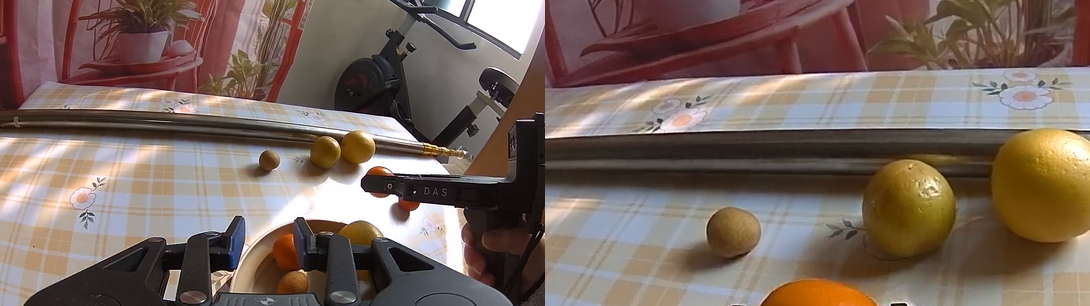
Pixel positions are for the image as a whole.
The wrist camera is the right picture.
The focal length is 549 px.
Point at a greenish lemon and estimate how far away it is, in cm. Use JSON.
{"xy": [909, 209], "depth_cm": 25.3}
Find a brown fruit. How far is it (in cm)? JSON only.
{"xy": [732, 233], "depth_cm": 28.7}
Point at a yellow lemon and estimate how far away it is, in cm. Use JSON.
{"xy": [1053, 185], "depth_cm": 23.2}
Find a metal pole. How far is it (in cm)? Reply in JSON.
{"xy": [698, 150], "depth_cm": 35.0}
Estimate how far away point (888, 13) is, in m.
0.766
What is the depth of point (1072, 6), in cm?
83.1
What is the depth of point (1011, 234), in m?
0.270
